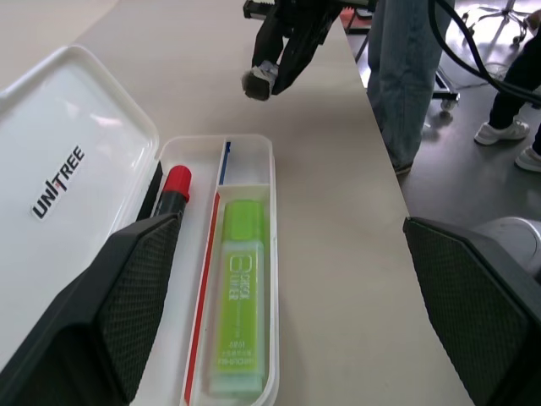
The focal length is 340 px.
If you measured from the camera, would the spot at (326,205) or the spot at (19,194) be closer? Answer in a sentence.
Comparing how far the spot at (326,205) and the spot at (19,194) are from the camera, the nearer is the spot at (19,194).

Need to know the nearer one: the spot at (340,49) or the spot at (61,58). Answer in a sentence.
Of the spot at (340,49) and the spot at (61,58), nearest the camera position is the spot at (61,58).

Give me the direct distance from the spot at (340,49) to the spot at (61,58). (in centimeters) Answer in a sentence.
As the crow flies, the spot at (340,49) to the spot at (61,58) is 34.1 centimeters.

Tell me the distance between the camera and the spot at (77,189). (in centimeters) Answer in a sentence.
The spot at (77,189) appears at a camera distance of 17.8 centimeters.

